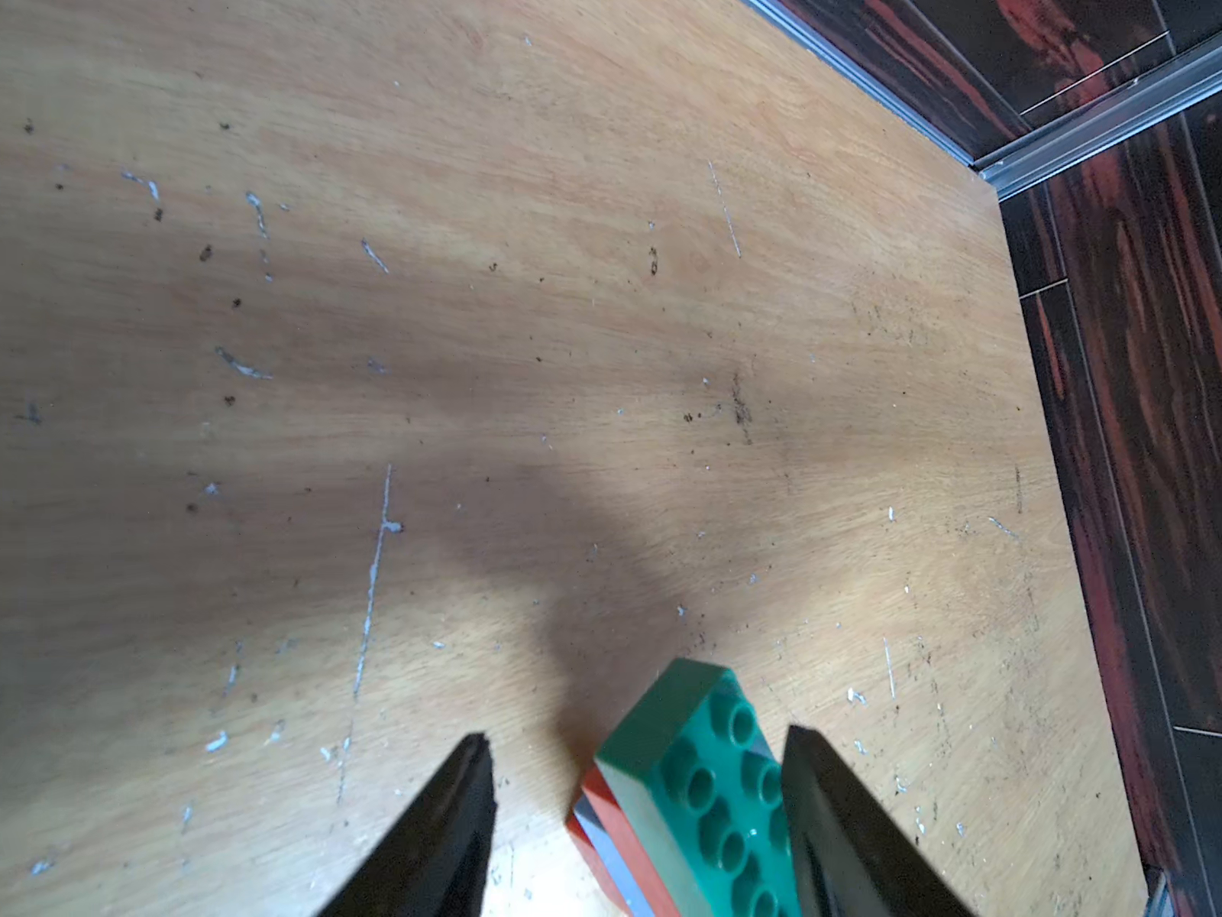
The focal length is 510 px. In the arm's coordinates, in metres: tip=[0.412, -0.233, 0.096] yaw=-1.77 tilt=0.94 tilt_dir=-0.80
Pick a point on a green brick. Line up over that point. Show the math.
Green brick: at (686, 766)
Going straight down, the gripper lands at: (465, 698)
Offset right in the picture ≈ 0.025 m
Offset up in the picture ≈ -0.008 m
Picture right, in the arm's axes = (cos(yaw), sin(yaw)) = (cos(-1.77), sin(-1.77)) = (-0.198, -0.980)
Picture up, in the arm's axes = (-sin(yaw), cos(yaw)) = (0.980, -0.198)
Move = offset right × picture right + offset up × picture up = 0.025 × (-0.198, -0.980) + (-0.008) × (0.980, -0.198) = (-0.013, -0.023) m
Goal = tip + move = (0.412, -0.233) + (-0.013, -0.023) = (0.399, -0.256) m
Distance to move = √((-0.013)² + (-0.023)²) = 0.026 m
Lined up before moving (within 0.02 m)? 0.026 ≥ 0.02, so no
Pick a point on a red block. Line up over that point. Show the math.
Red block: at (651, 889)
Going straight down, the gripper lands at: (465, 698)
Offset right in the picture ≈ 0.037 m
Offset up in the picture ≈ -0.042 m
Picture right, in the arm's axes = (cos(yaw), sin(yaw)) = (cos(-1.77), sin(-1.77)) = (-0.198, -0.980)
Picture up, in the arm's axes = (-sin(yaw), cos(yaw)) = (0.980, -0.198)
Move = offset right × picture right + offset up × picture up = 0.037 × (-0.198, -0.980) + (-0.042) × (0.980, -0.198) = (-0.048, -0.028) m
Goal = tip + move = (0.412, -0.233) + (-0.048, -0.028) = (0.364, -0.261) m
Distance to move = √((-0.048)² + (-0.028)²) = 0.056 m
Lined up before moving (within 0.02 m)? 0.056 ≥ 0.02, so no
